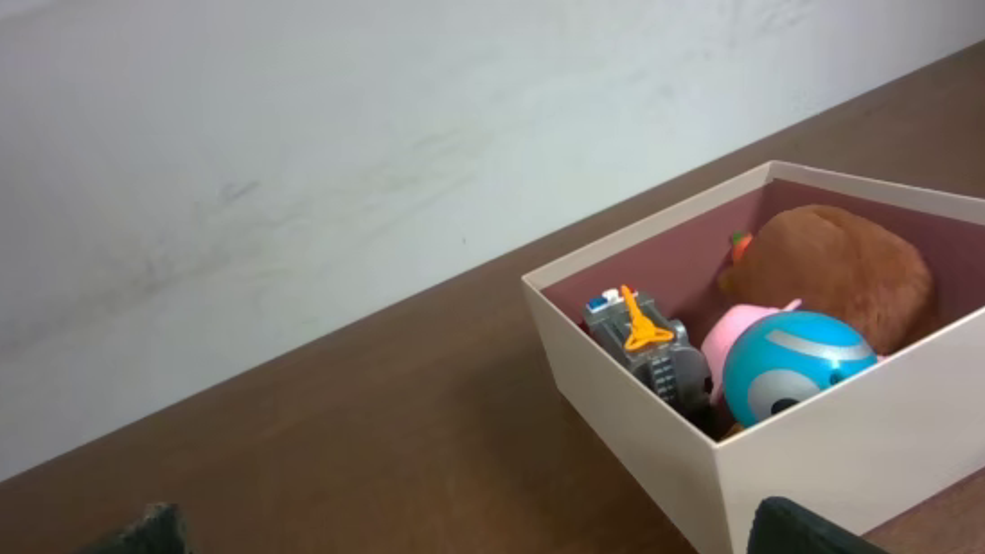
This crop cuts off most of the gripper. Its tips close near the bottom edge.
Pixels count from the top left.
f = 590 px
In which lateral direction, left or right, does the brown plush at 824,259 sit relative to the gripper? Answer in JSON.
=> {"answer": "right"}
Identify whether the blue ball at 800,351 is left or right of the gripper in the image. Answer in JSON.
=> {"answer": "right"}
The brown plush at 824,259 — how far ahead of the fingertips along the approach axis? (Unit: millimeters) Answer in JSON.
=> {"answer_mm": 217}
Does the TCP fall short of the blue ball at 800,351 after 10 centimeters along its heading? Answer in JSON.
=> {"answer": true}
